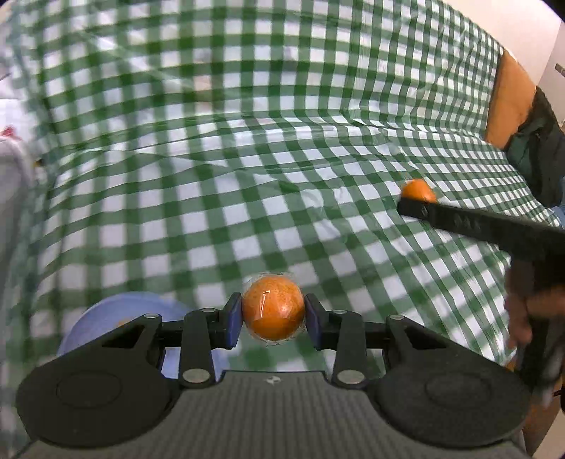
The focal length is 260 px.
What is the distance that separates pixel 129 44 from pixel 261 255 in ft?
1.460

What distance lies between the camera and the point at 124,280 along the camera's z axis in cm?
28.7

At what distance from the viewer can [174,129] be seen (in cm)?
45.8

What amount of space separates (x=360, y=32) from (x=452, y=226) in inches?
20.97

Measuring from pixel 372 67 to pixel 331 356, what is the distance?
0.610m

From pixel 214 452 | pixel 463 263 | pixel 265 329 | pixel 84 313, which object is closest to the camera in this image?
pixel 214 452

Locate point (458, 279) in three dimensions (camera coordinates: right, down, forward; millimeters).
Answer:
(307, 74, 358)

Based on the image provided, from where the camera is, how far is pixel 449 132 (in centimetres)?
64.2

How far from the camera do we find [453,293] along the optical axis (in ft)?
1.115

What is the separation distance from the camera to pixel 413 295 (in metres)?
0.328

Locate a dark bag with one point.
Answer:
[540, 148]

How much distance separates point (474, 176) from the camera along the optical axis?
1.850 ft

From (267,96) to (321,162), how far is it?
0.644 feet

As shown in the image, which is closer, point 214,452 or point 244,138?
point 214,452

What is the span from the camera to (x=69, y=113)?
346 mm

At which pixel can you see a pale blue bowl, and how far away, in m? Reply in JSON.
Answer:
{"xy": [116, 317], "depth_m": 0.247}

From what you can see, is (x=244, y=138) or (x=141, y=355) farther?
(x=244, y=138)

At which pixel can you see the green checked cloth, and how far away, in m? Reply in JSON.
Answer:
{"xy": [247, 158], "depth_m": 0.443}

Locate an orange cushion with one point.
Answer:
(509, 102)

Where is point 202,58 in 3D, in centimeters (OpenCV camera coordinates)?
(-13.8, -33.3, 40.0)

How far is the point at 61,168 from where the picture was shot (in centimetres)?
36.3
